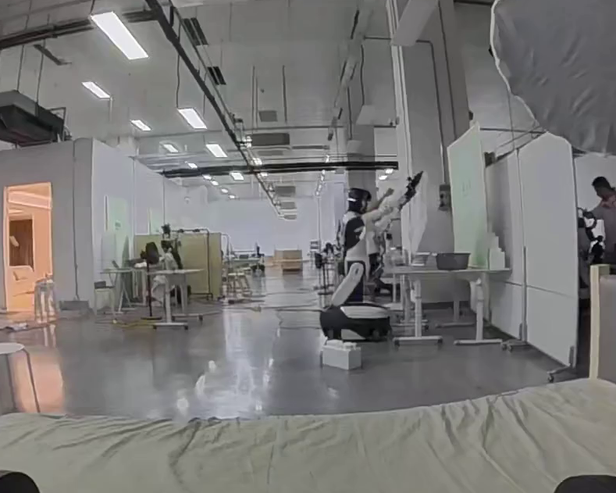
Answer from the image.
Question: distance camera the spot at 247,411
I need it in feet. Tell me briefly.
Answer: In this image, the depth of the spot at 247,411 is roughly 8.6 ft.

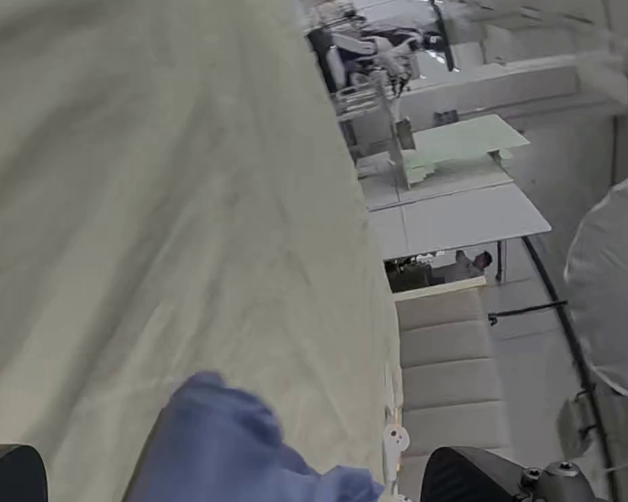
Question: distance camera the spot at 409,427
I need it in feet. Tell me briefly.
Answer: In this image, the depth of the spot at 409,427 is roughly 3.6 ft.

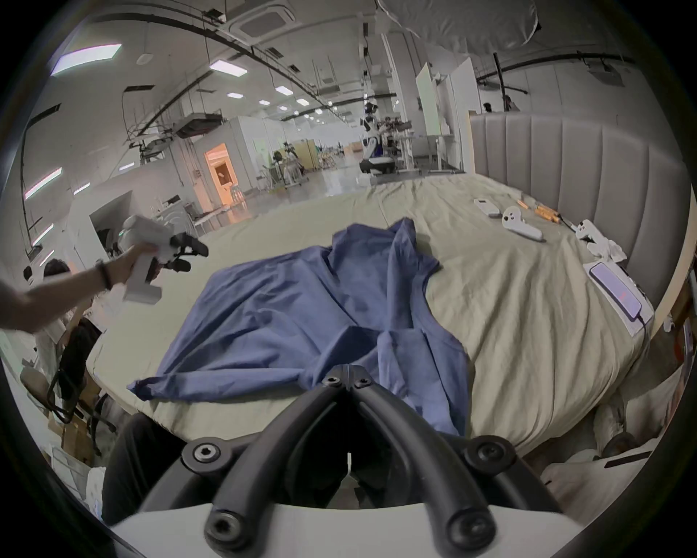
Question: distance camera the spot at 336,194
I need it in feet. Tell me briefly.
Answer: In this image, the depth of the spot at 336,194 is roughly 3.4 ft.

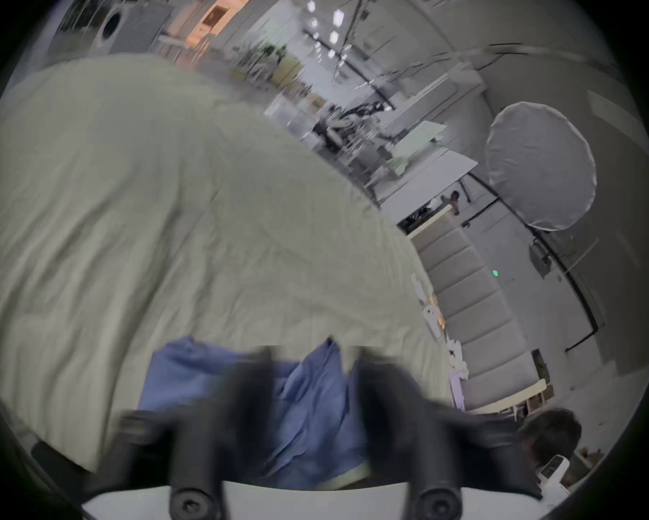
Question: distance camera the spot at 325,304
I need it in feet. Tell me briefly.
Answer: In this image, the depth of the spot at 325,304 is roughly 1.1 ft.

